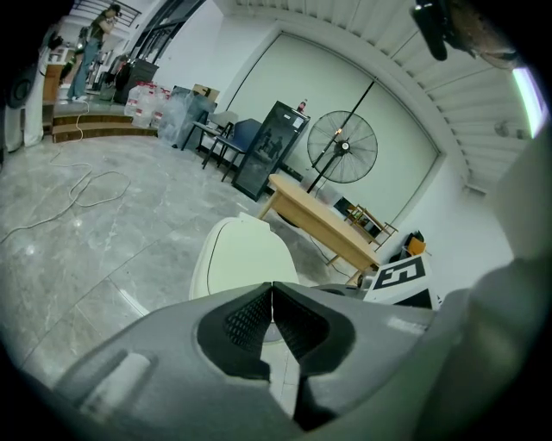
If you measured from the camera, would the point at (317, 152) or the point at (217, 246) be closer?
The point at (217, 246)

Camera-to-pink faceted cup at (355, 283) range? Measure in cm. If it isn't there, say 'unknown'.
unknown

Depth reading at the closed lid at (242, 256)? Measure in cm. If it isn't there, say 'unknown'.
~25.5 cm

